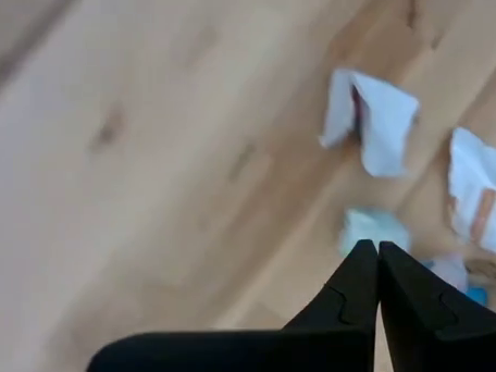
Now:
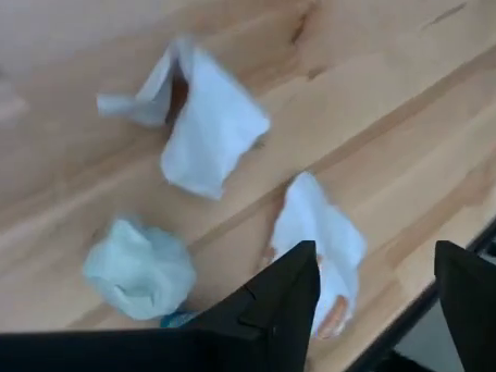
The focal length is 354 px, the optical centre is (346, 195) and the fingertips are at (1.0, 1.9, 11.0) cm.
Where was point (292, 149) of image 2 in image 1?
[440, 113]
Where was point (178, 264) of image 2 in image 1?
[396, 228]
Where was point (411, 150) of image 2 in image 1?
out of view
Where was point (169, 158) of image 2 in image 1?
[367, 161]
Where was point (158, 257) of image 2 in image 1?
[383, 227]
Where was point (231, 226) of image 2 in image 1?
[417, 190]
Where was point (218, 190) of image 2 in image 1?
[401, 168]
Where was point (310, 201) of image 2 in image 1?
[471, 149]
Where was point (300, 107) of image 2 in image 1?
[435, 75]
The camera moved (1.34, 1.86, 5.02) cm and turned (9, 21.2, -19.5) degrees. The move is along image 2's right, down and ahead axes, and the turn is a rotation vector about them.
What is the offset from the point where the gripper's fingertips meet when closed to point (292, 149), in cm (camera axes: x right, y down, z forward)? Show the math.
In image 1: (440, 113)
Lens distortion: small
With the camera's turn undone = (440, 113) rotated by (-9, -21.2, 19.5) degrees = (320, 184)
Shift in y = 184 − 149 = 35 px
Pixels from centre = 184 − 195 = -11 px
Depth = (focal length × move down − pixels from centre × move ahead) ÷ shift = (354 × 1.86 − (-11) × 5.02) ÷ 35 = (658.44 − (-55.22)) ÷ 35 = 713.66 ÷ 35 = 20.4 cm
Right of the camera = (x − centre x) × depth ÷ focal length = (292 − 346) × 20.4 ÷ 354 = -3.1 cm
Down from the camera = (y − centre y) × depth ÷ focal length = (149 − 195) × 20.4 ÷ 354 = -2.7 cm
Offset = (right, down, depth) − fingertips = (-3.1, -2.7, 20.4) − (1.0, 1.9, 11.0) = (-4.1, -4.6, 9.4) cm
Between the fingers? no
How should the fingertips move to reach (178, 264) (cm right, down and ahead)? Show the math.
In image 1: (396, 228)
Lens distortion: small
With the camera's turn undone = (396, 228) rotated by (-9, -21.2, 19.5) degrees = (240, 279)
Shift in x = 240 − 178 = 62 px
Pixels from centre = 240 − 346 = -106 px
Depth = (focal length × move right − pixels from centre × move ahead) ÷ shift = (354 × 1.34 − (-106) × 5.02) ÷ 62 = (474.36 − (-532.12)) ÷ 62 = 1006.48 ÷ 62 = 16.2 cm
Right of the camera = (x − centre x) × depth ÷ focal length = (178 − 346) × 16.2 ÷ 354 = -7.7 cm
Down from the camera = (y − centre y) × depth ÷ focal length = (264 − 195) × 16.2 ÷ 354 = 3.2 cm
Offset = (right, down, depth) − fingertips = (-7.7, 3.2, 16.2) − (1.0, 1.9, 11.0) = (-8.7, 1.3, 5.2) cm
Between the fingers? no
